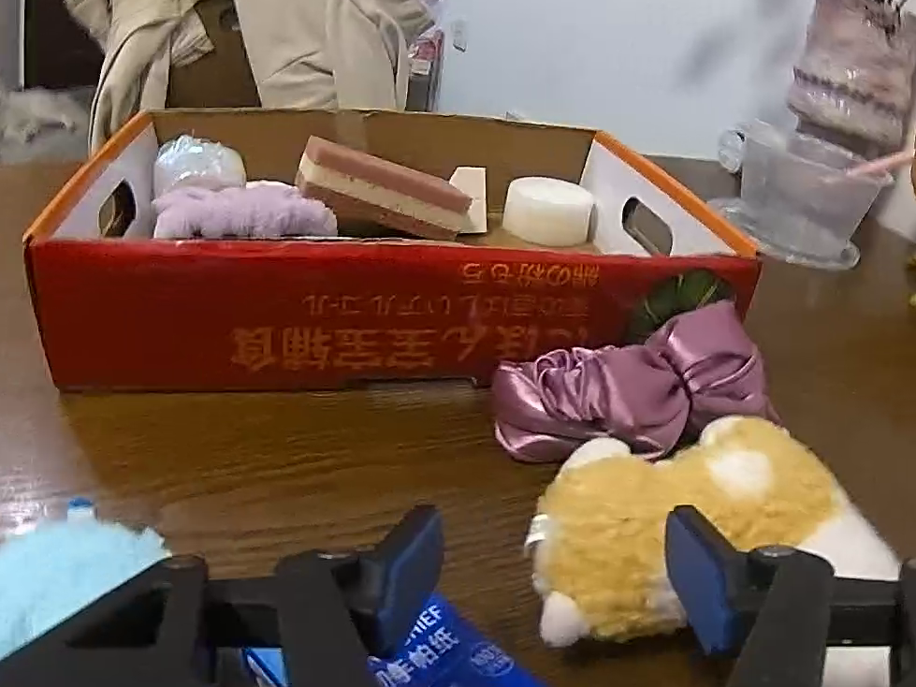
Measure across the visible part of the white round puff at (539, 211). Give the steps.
Actual span ≈ 6.2 cm
Edges: (503, 206), (595, 219)
Span in the image = √((595 - 503)² + (219 - 206)²) = 93 px
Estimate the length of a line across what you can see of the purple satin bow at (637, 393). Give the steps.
Actual span ≈ 12.0 cm
Edges: (496, 434), (762, 358)
Span in the image = √((762 - 496)² + (434 - 358)²) = 277 px
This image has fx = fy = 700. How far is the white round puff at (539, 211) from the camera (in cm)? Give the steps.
Distance = focal length · actual span / span in the image = 700 · 6.2 / 93 = 46.7 cm
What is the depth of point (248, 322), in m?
0.25
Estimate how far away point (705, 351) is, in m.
0.28
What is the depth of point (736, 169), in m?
0.76
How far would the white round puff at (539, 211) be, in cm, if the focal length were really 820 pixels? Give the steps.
Distance = focal length · actual span / span in the image = 820 · 6.2 / 93 = 54.7 cm
